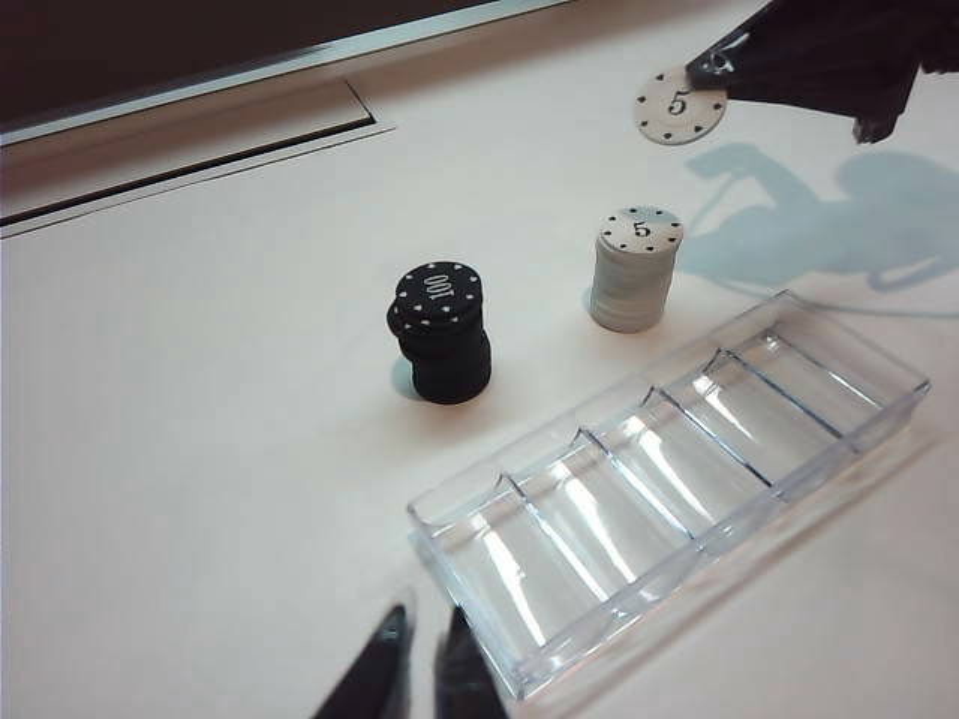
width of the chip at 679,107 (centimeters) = 2.5
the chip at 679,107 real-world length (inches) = 1.4
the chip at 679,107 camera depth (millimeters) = 285
